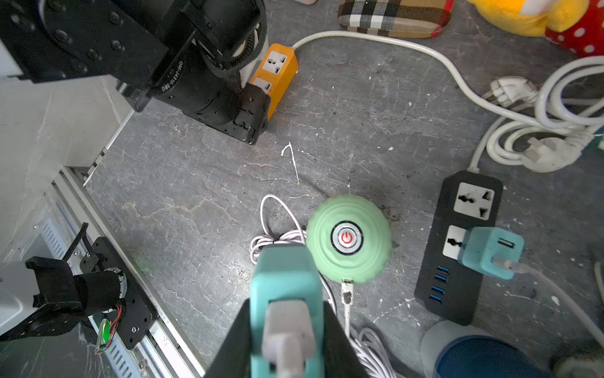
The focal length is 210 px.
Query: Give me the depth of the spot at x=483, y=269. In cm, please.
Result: 19.5 cm or so.
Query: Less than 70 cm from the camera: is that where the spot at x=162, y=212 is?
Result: yes
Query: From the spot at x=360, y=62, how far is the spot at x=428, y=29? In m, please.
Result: ~0.095 m
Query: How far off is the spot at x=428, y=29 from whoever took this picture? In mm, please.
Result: Roughly 291 mm.
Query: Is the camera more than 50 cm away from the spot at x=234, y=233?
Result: no
